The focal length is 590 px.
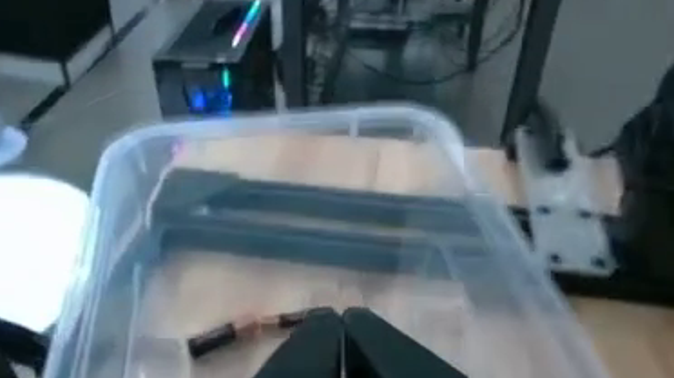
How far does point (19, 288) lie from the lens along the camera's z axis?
68.8 centimetres

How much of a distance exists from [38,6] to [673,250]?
9.123 ft

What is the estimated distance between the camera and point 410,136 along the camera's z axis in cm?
34.4

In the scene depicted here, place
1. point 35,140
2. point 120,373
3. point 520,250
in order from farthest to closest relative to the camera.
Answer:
point 35,140
point 120,373
point 520,250

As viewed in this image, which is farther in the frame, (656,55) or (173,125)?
(656,55)

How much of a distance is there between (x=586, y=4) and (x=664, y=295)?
10.744 ft

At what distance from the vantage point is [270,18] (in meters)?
1.836

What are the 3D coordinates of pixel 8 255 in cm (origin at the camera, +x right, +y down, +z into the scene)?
(-43.4, 8.8, 73.6)

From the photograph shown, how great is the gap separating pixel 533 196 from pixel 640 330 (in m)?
0.132

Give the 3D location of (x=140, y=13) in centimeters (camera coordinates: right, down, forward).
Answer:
(-112.2, -99.5, 333.8)

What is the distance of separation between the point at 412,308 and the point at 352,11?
224.3 centimetres

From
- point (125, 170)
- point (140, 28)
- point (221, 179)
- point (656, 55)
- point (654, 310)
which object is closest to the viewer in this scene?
point (125, 170)

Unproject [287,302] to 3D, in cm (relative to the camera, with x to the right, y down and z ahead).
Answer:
(-3.6, 8.2, 41.4)

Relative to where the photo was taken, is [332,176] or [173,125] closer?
[173,125]

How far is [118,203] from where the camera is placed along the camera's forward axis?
284 mm

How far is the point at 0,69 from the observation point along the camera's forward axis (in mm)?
2780

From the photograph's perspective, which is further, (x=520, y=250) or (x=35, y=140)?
(x=35, y=140)

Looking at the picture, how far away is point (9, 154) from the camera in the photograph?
2.136 m

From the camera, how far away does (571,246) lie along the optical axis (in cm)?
43.8

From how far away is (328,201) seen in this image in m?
0.486

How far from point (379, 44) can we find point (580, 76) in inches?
35.24

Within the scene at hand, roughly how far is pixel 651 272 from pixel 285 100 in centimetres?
140.2

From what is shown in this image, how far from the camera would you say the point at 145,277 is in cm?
42.9
